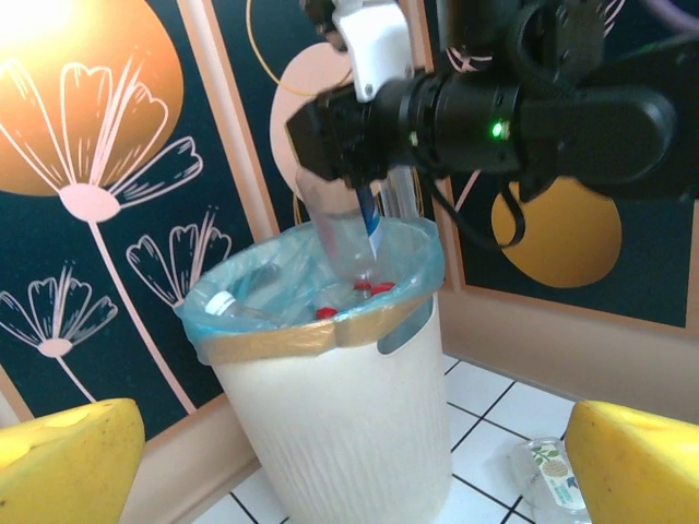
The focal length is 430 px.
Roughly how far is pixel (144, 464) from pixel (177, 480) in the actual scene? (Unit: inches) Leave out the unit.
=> 2.2
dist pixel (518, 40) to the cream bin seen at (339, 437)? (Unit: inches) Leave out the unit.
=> 13.0
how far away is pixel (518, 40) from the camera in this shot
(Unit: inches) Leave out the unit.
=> 7.8
